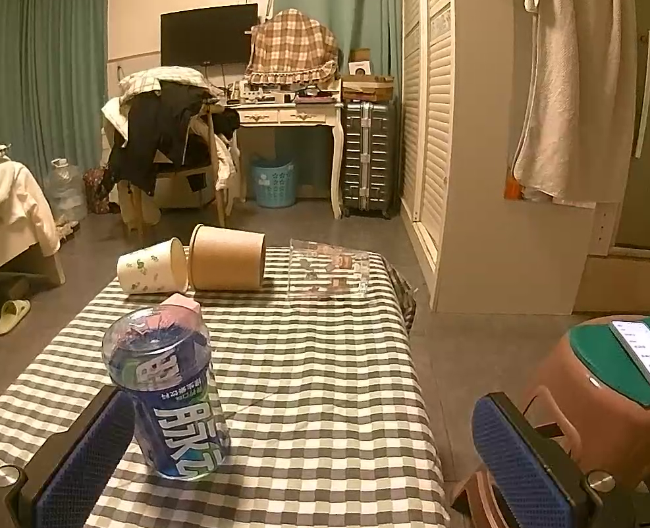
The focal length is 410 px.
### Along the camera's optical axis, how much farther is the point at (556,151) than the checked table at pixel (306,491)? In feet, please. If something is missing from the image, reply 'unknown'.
2.9 feet

